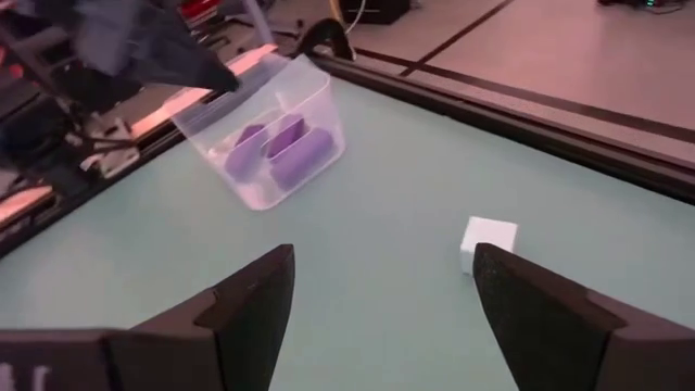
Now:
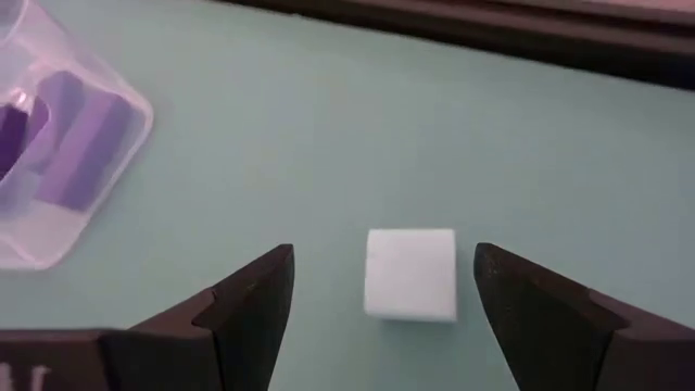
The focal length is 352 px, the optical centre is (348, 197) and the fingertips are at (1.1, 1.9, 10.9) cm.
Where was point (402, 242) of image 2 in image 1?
[487, 225]
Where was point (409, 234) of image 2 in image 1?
[493, 222]
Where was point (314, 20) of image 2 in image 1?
[457, 121]
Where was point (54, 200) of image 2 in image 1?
[275, 178]
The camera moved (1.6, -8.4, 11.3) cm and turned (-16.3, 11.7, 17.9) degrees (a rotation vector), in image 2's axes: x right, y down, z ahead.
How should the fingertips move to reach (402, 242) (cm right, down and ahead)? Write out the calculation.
In image 1: (487, 225)
Lens distortion: small
With the camera's turn undone = (487, 225) rotated by (16.3, -11.7, -17.9) degrees = (399, 94)
Shift in y = 94 - 242 = -148 px
Pixels from centre = 94 - 197 = -103 px
Depth = (focal length · move down - pixels from centre · move ahead) / shift = (352 · (-8.4) - (-103) · 11.3) / (-148) = (-2956.8 - (-1163.9)) / (-148) = -1792.9 / (-148) = 12.1 cm
Right of the camera = (x - centre x) · depth / focal length = (402 - 348) · 12.1 / 352 = 1.9 cm
Down from the camera = (y - centre y) · depth / focal length = (242 - 197) · 12.1 / 352 = 1.5 cm
Offset = (right, down, depth) - fingertips = (1.9, 1.5, 12.1) - (1.1, 1.9, 10.9) = (0.8, -0.4, 1.2) cm
If I closed now, would that point be between the fingertips? maybe
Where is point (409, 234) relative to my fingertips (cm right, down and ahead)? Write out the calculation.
In image 1: (493, 222)
Lens distortion: small
With the camera's turn undone = (493, 222) rotated by (16.3, -11.7, -17.9) degrees = (404, 89)
Shift in y = 89 - 234 = -145 px
Pixels from centre = 89 - 197 = -108 px
Depth = (focal length · move down - pixels from centre · move ahead) / shift = (352 · (-8.4) - (-108) · 11.3) / (-145) = (-2956.8 - (-1220.4)) / (-145) = -1736.4 / (-145) = 12.0 cm
Right of the camera = (x - centre x) · depth / focal length = (409 - 348) · 12.0 / 352 = 2.1 cm
Down from the camera = (y - centre y) · depth / focal length = (234 - 197) · 12.0 / 352 = 1.3 cm
Offset = (right, down, depth) - fingertips = (2.1, 1.3, 12.0) - (1.1, 1.9, 10.9) = (1.0, -0.6, 1.1) cm
If I closed now, would that point be between the fingertips? maybe
